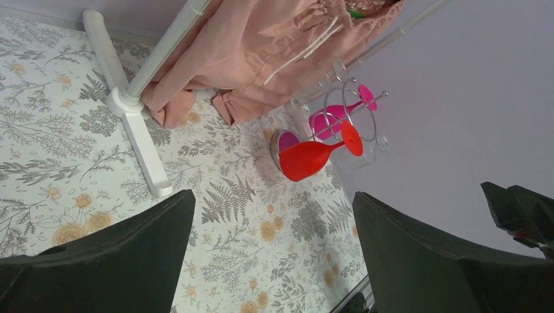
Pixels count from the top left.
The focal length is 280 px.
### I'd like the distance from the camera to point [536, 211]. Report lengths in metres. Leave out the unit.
0.385

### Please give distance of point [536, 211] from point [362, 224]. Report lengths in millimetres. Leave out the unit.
407

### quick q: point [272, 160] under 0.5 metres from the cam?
No.

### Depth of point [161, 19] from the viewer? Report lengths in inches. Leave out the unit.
23.5

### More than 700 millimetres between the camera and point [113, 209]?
No.

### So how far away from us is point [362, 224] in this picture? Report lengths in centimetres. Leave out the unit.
13.3

